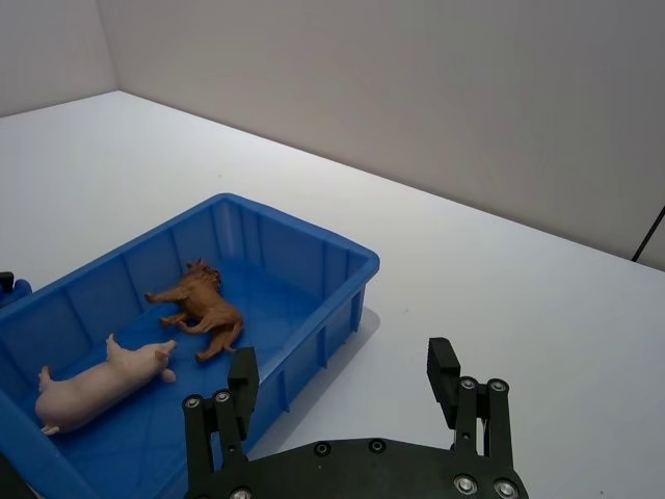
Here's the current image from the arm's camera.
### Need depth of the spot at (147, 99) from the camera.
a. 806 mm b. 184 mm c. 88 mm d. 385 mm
a

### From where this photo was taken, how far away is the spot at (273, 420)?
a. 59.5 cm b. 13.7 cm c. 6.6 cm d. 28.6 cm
d

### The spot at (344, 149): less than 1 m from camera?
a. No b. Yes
b

